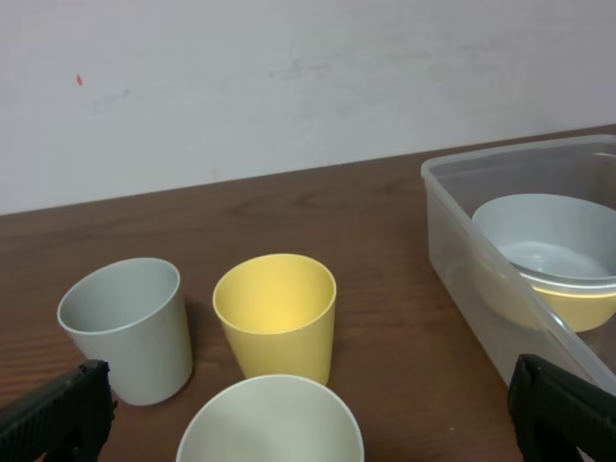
- fingers to the yellow cup at [275, 294] forward along the gripper's pointing direction (centimetres): 18
- left or right from the jaws to the yellow cup at [275, 294]: left
- the pale round plastic cup at [121, 312] z-depth (centimetres): 31
- the pale round plastic cup at [121, 312] offset from gripper (L/R) (centimetres; count right as positive): -13
